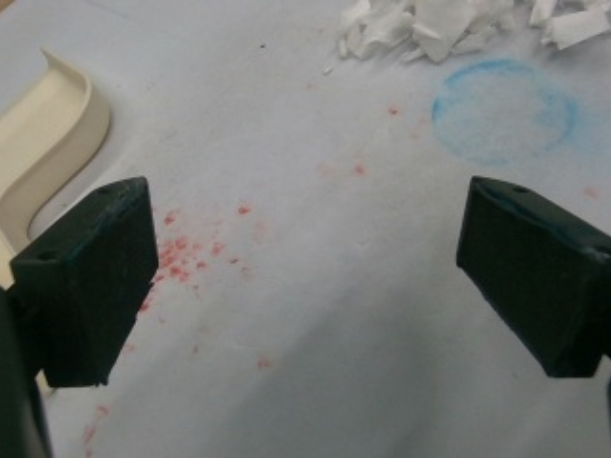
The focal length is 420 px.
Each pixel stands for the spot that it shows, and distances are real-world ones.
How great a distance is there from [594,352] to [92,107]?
0.208 m

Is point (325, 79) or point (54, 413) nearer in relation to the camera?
point (54, 413)

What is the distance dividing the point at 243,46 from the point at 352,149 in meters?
0.096

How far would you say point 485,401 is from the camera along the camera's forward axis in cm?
10.7

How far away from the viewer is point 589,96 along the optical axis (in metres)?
0.143

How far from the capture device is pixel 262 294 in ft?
0.454

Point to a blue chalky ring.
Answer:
(501, 107)

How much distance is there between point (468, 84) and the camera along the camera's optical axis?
0.159 meters

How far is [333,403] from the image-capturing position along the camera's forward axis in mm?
116

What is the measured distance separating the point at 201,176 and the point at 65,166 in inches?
2.74

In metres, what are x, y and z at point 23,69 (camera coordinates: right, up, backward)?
(-0.190, 0.108, -0.269)

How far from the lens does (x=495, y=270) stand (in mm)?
91

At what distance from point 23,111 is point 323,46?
0.179 metres

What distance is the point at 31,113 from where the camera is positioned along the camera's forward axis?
0.758 feet

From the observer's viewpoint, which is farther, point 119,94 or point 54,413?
point 119,94

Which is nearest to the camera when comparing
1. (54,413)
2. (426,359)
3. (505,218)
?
(505,218)

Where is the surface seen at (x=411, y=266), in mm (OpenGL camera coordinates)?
(33, -12, -130)

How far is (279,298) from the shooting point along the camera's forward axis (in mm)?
136
